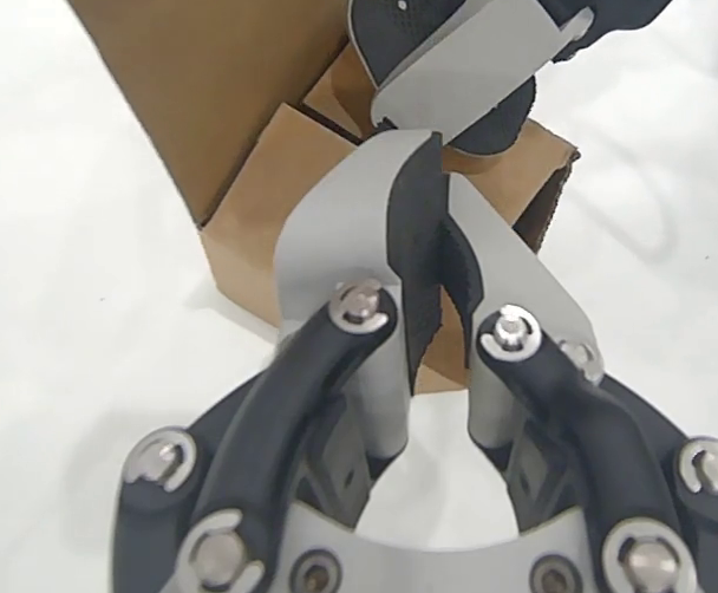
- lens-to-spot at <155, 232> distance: 220mm.
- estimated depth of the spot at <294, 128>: 136mm.
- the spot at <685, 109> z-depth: 274mm.
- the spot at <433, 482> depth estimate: 222mm.
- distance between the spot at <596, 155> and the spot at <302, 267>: 212mm.
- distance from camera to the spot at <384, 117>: 134mm.
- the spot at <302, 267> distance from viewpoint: 99mm.
